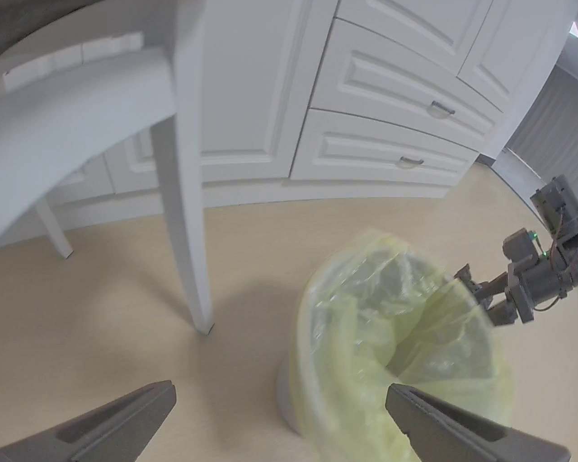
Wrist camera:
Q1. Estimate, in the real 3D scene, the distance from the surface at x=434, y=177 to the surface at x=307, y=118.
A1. approximately 60.6 centimeters

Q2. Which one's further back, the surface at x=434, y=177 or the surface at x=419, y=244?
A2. the surface at x=434, y=177

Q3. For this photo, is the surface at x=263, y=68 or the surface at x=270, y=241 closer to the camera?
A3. the surface at x=263, y=68

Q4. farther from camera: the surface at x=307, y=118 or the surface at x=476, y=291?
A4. the surface at x=307, y=118

